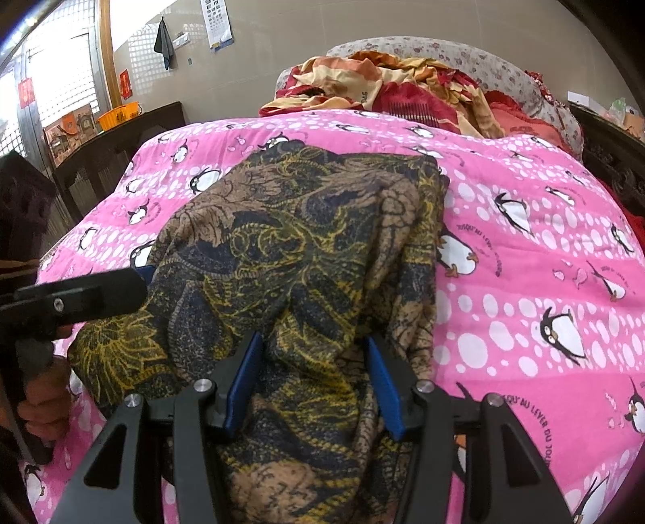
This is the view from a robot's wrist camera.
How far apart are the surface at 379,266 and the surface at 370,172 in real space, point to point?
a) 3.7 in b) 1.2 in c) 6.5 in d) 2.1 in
a)
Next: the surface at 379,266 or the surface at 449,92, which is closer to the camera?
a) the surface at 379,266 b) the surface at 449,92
a)
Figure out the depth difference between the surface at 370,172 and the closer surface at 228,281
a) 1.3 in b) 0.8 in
a)
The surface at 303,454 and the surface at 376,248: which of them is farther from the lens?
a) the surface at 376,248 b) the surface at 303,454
a)
